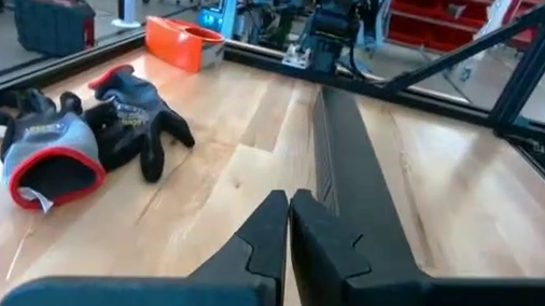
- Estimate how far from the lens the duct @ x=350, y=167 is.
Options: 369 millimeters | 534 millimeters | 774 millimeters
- 369 millimeters
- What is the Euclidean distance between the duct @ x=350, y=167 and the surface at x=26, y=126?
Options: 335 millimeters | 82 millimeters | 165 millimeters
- 335 millimeters
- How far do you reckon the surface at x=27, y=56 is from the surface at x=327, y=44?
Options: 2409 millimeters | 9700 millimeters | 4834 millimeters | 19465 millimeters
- 2409 millimeters
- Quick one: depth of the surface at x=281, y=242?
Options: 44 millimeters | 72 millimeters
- 72 millimeters
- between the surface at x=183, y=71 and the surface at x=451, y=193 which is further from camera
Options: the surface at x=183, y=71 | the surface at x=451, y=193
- the surface at x=183, y=71
